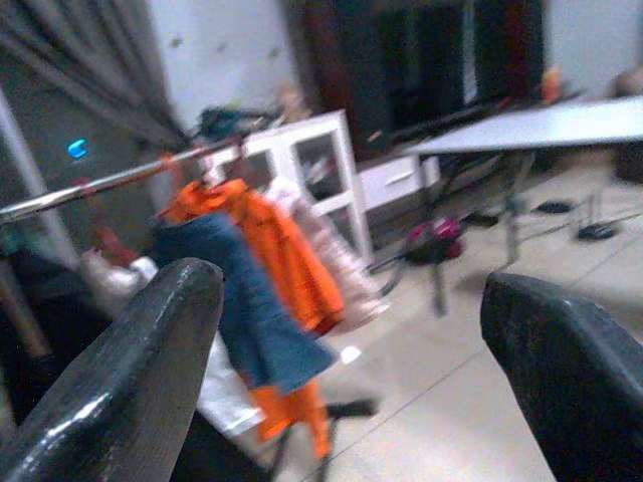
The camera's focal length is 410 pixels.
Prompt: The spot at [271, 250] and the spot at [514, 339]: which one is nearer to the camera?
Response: the spot at [514, 339]

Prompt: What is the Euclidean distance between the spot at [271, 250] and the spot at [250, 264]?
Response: 0.117 metres

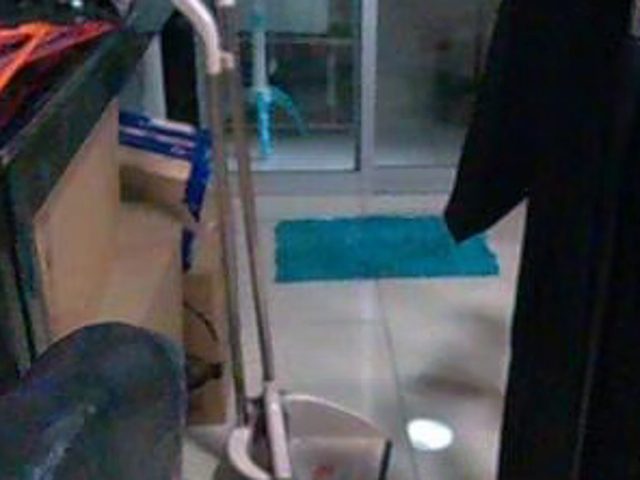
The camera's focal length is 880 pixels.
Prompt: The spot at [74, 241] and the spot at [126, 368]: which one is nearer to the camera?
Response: the spot at [126, 368]

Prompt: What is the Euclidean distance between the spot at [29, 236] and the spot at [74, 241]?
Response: 0.334 metres

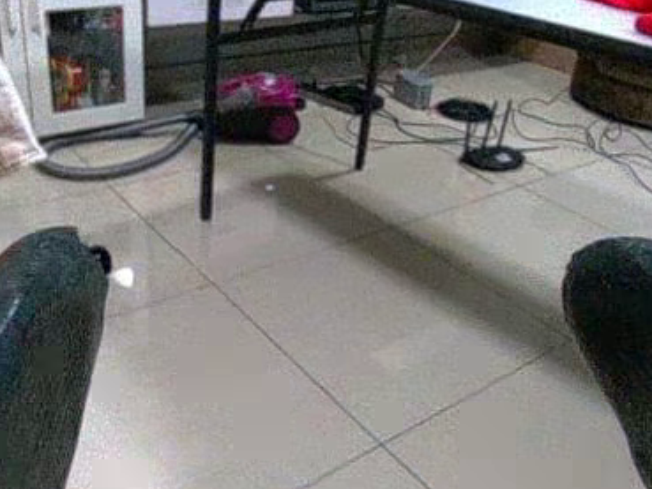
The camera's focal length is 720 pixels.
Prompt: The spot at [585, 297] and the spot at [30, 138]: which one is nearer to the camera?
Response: the spot at [585, 297]

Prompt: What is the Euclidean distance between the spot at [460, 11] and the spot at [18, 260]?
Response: 1.048 metres

